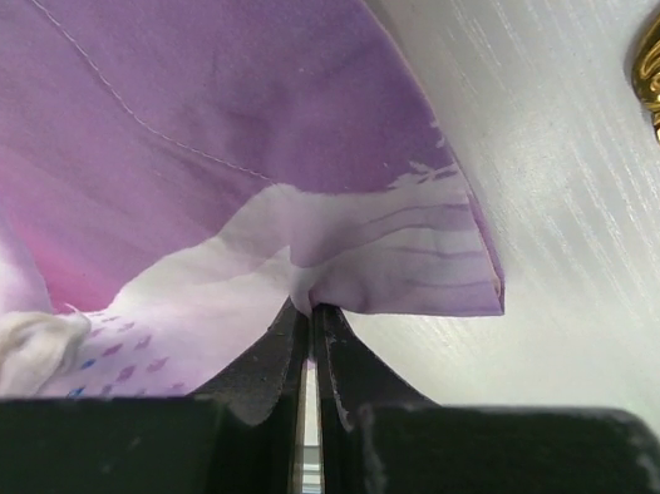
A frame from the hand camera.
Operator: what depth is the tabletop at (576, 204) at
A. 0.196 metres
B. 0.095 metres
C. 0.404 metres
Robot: B
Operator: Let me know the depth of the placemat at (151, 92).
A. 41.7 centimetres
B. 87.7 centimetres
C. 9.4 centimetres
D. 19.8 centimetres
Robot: C
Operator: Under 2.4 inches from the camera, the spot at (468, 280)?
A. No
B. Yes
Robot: A
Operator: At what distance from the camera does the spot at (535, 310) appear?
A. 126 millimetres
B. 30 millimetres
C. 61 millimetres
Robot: A
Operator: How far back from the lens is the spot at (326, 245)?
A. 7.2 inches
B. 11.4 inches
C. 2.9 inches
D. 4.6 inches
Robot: D
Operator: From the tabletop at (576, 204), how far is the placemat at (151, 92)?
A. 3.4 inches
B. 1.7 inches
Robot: A
